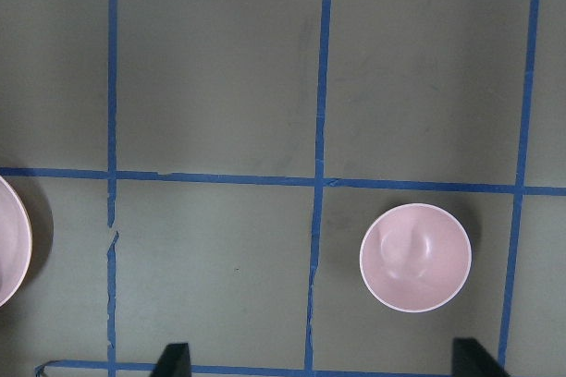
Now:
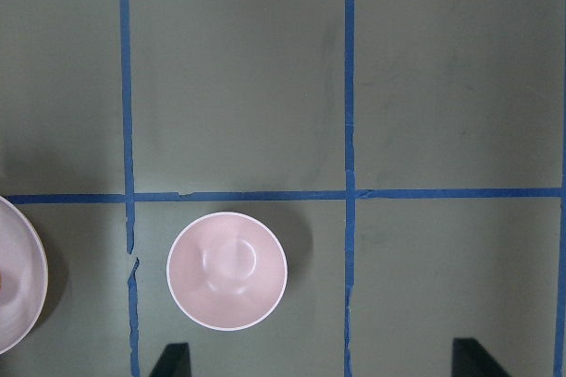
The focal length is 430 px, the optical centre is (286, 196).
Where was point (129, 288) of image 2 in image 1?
[108, 260]
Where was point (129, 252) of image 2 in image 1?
[110, 226]
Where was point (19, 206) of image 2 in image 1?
[6, 177]
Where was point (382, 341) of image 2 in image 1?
[342, 319]
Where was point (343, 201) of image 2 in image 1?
[312, 188]
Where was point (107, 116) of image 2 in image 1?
[93, 97]
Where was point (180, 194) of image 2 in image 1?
[160, 174]
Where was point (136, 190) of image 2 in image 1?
[118, 168]
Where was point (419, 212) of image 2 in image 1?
[382, 201]
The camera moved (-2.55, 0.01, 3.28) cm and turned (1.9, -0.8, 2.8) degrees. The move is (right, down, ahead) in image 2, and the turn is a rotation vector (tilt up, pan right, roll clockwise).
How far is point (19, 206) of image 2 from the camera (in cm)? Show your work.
Same point in image 1: (6, 177)
Lens distortion: small
Without the rotation = (6, 177) rotated by (-1.9, 0.8, -2.8) degrees = (14, 205)
Disparity in x = 14 − 19 = -5 px, too small to triangulate
Estimated depth ≈ 47.4 cm
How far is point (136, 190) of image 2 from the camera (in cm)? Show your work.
Same point in image 1: (118, 168)
Lens distortion: small
Without the rotation = (118, 168) rotated by (-1.9, 0.8, -2.8) degrees = (124, 190)
Disparity in x = 124 − 136 = -12 px
Pixels from centre = 124 − 286 = -162 px
Depth = (focal length × move right − pixels from centre × move ahead) / disparity = (430 × (-2.55) − (-162) × 3.28) / (-12) = (-1096.5 − (-531.36)) / (-12) = -565.14 / (-12) = 47.1 cm
